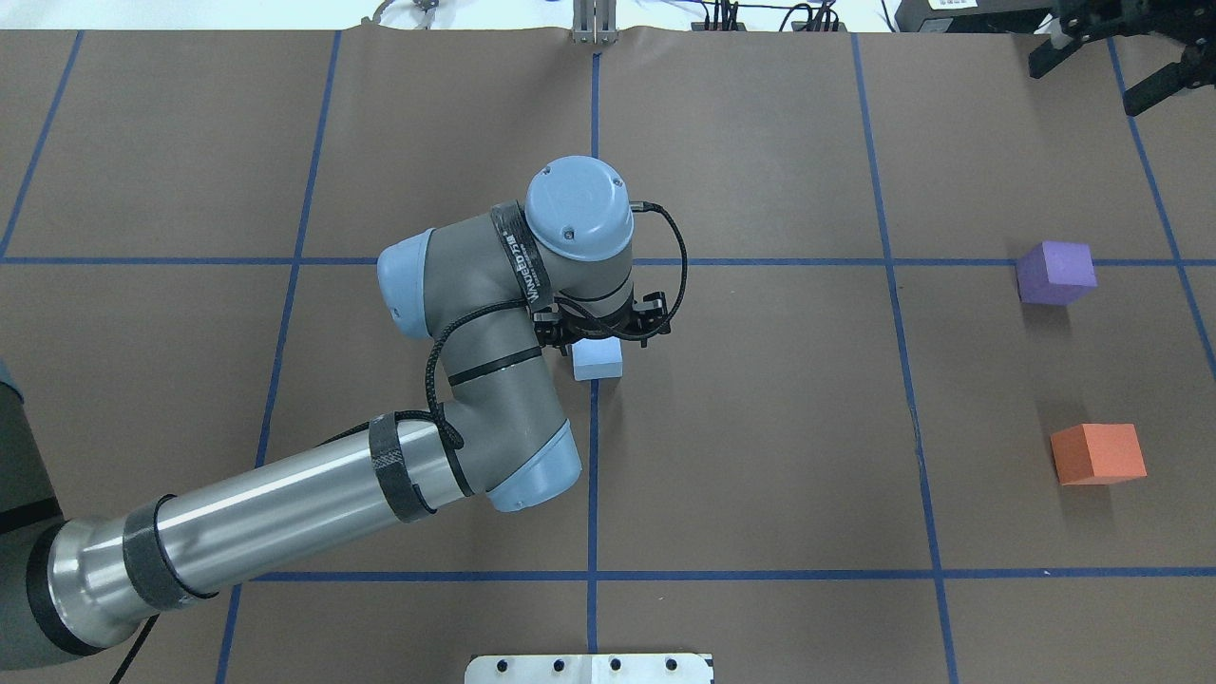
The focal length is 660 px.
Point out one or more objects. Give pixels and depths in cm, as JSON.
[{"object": "aluminium frame post", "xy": [594, 21], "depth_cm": 99.2}]
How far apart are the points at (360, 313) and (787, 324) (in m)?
0.56
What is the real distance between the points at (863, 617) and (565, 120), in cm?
76.4
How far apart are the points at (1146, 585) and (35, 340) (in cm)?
137.6
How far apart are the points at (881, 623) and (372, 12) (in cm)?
123.7
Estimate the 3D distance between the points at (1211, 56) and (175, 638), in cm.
105.4
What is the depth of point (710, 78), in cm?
101.3
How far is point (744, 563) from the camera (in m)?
0.76
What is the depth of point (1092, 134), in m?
0.98
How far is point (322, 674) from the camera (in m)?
0.72
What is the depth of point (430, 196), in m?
0.94
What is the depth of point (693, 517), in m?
0.78
